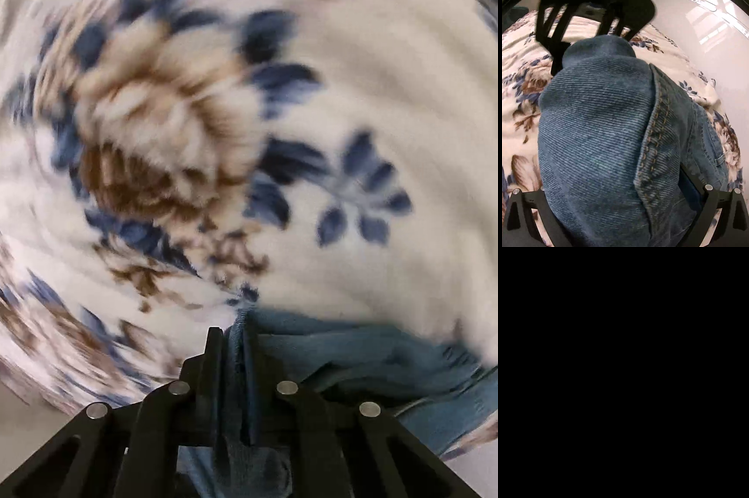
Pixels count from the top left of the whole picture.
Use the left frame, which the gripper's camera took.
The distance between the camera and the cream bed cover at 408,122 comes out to 0.082 meters.
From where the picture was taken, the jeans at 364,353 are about 0.121 meters away.
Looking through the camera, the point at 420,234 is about 0.104 meters away.
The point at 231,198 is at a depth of 0.115 meters.
